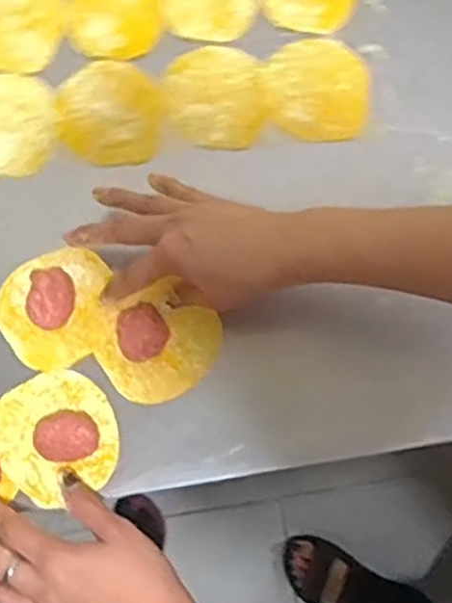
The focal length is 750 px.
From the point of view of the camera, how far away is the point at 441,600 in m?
1.209

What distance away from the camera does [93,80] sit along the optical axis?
56.1 centimetres

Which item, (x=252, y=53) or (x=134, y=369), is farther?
(x=252, y=53)

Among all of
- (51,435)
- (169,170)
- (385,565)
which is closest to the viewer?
(51,435)

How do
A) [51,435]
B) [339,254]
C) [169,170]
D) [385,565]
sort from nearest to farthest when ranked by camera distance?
[339,254] < [51,435] < [169,170] < [385,565]

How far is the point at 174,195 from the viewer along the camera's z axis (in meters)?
0.516

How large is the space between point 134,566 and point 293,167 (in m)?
0.298

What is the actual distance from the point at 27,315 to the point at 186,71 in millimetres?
218

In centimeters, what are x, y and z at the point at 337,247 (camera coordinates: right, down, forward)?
(6.3, -3.1, 41.7)

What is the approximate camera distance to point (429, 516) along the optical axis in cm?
126.3

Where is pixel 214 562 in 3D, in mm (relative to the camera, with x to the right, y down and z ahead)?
(-19, 431, 1237)

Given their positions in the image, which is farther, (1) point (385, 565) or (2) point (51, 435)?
(1) point (385, 565)

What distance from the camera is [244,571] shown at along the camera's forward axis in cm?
123.7

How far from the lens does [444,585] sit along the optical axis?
1223 mm

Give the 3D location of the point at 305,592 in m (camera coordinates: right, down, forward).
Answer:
(0.128, 0.470, 1.199)

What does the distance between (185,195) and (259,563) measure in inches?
35.14

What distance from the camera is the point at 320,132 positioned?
555 millimetres

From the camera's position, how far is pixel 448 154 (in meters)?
0.552

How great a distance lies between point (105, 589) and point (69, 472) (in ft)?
0.296

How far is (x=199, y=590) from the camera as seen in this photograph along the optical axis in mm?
1226

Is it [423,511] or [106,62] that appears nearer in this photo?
[106,62]

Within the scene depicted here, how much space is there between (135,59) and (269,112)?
111 millimetres

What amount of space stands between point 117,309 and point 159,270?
0.056 meters
